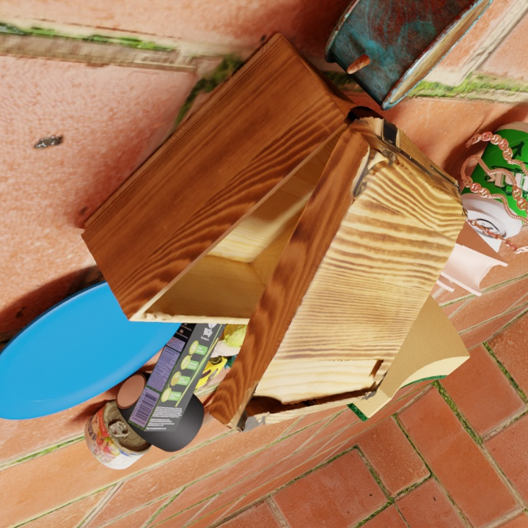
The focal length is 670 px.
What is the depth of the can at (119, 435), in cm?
90.7
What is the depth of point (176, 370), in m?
0.801
